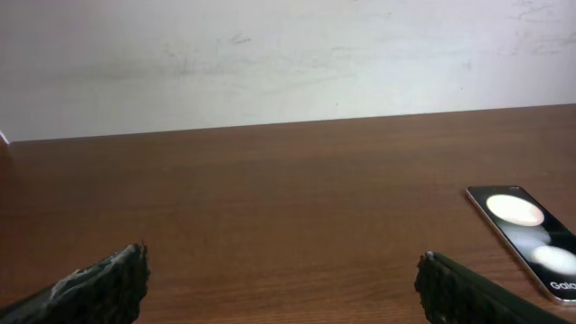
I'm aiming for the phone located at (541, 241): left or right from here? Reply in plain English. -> The phone located at (541, 241) lies to the gripper's right.
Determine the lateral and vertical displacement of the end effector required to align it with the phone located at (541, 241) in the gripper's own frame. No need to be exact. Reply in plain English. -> To center the phone located at (541, 241) on the tool axis, the gripper moves 27 cm to the right and 14 cm down.
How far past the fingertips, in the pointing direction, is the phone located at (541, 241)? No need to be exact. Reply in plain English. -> In the pointing direction, the distance still to close between the jaws and the phone located at (541, 241) is 17 cm.
